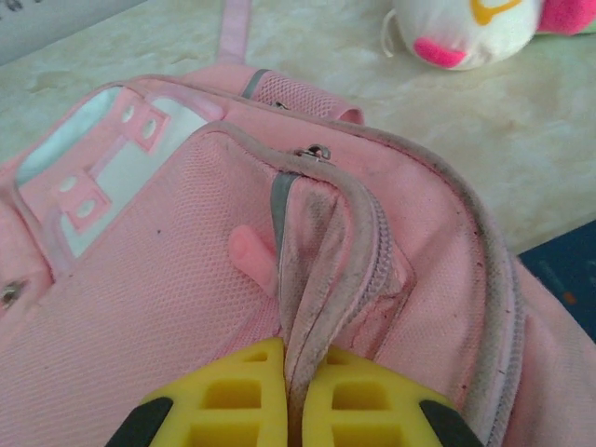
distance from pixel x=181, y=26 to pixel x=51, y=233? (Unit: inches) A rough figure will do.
Best guess: 11 in.
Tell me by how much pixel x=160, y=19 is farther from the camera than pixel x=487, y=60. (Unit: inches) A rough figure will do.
That's about 5 in.
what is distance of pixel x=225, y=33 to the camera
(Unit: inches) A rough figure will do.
I'd estimate 15 in.
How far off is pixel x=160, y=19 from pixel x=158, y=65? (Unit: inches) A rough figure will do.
They're about 3 in apart.
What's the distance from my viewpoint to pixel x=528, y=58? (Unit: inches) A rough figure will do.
Pixel x=528, y=58 sits about 12 in away.
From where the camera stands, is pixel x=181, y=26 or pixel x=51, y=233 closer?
That would be pixel x=51, y=233.
